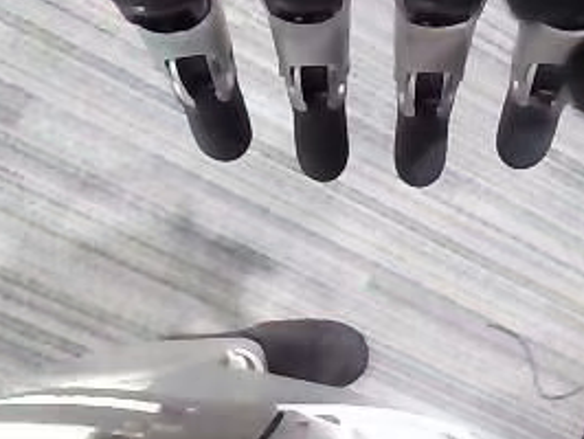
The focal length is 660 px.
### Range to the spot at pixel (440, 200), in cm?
~61.2 cm

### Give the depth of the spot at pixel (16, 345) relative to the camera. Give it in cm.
~56.0 cm

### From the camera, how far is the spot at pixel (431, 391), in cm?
~57.8 cm

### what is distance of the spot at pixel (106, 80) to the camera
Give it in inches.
~23.7 in

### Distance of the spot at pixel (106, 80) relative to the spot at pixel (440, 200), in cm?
~29.9 cm

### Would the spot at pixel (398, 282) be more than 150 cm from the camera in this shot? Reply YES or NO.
NO

